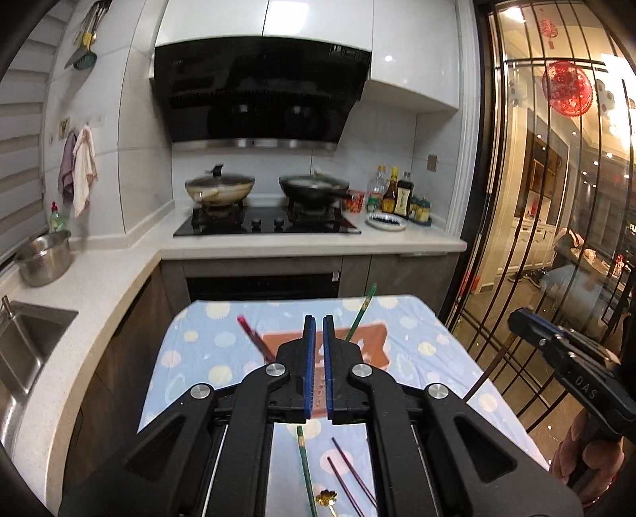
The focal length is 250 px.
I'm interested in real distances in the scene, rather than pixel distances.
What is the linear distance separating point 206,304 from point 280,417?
0.566m

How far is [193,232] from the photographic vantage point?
2.836 feet

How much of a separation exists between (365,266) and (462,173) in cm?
69.1

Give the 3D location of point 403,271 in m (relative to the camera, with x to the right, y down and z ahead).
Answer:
(0.368, 0.057, 1.022)

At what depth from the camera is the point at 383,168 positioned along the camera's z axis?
4.328 feet

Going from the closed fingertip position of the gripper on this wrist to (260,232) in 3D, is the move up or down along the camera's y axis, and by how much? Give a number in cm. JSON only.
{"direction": "up", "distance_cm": 13.2}

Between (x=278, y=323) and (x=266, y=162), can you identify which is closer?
(x=278, y=323)

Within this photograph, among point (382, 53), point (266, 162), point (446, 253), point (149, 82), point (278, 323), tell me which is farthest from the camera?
point (266, 162)

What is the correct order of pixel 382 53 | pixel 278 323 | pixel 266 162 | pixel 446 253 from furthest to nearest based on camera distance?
1. pixel 266 162
2. pixel 446 253
3. pixel 382 53
4. pixel 278 323

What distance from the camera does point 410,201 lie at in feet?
4.092

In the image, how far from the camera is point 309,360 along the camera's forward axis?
8.9 cm

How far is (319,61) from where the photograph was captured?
0.743 m

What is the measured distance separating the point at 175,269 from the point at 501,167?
1.398m

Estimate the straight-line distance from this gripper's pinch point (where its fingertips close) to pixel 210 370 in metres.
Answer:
0.379

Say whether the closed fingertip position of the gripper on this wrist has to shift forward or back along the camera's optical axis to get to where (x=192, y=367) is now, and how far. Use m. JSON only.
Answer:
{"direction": "forward", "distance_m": 0.263}

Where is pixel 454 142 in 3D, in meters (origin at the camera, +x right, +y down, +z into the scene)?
(0.705, -0.598, 1.021)

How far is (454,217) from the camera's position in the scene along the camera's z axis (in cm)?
109.7

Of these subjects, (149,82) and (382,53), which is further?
(382,53)

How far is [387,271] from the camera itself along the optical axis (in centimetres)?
100.2

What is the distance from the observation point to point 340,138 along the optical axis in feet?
3.878

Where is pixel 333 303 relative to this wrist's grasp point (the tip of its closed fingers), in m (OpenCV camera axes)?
(0.040, 0.083, 0.503)

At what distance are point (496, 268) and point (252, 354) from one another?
8.676 feet

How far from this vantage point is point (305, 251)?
0.861 m

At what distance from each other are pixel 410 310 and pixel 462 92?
1.124m

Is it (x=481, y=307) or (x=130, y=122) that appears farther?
(x=481, y=307)

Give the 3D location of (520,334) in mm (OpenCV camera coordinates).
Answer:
(160, 61, 138)

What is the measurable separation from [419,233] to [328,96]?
0.759 meters
